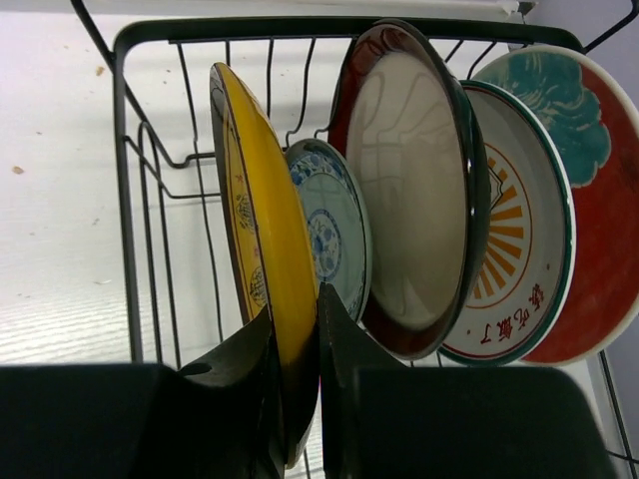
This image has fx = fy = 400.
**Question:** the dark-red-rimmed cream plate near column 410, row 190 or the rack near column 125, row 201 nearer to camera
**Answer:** rack

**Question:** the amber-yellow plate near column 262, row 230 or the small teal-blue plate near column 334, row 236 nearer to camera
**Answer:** amber-yellow plate

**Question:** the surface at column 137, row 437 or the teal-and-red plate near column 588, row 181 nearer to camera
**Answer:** surface at column 137, row 437

